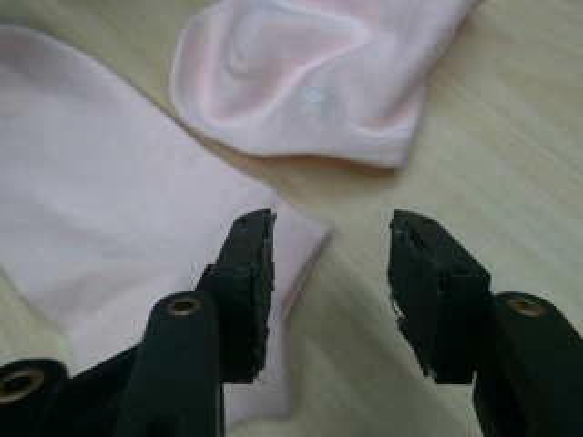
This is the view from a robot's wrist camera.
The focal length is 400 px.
Q1. What is the direct line distance between the surface at [281, 339] and the surface at [432, 248]? Reply in plain English.
A1. Estimated: 66 mm.

Q2. what depth is the surface at [432, 248] at
Reply in plain English.
A2. Around 79 mm.

Q3. Looking at this photo, what's the depth of the surface at [55, 201]? Reply in plain English.
A3. 149 mm from the camera.

Q4. What depth does the camera see the surface at [250, 330] at? Reply in plain English.
A4. Estimated at 74 mm.

Q5. Along the viewing direction, how far away is the surface at [115, 188]? Reply in plain English.
A5. Depth: 148 mm.

Q6. Report the depth value at the surface at [281, 339]. Reply in plain English.
A6. About 126 mm.

Q7. Guess how far the surface at [115, 335] is from the lens. Reply in plain English.
A7. I'd estimate 130 mm.

Q8. what depth is the surface at [122, 372] at
Reply in plain English.
A8. Approximately 65 mm.

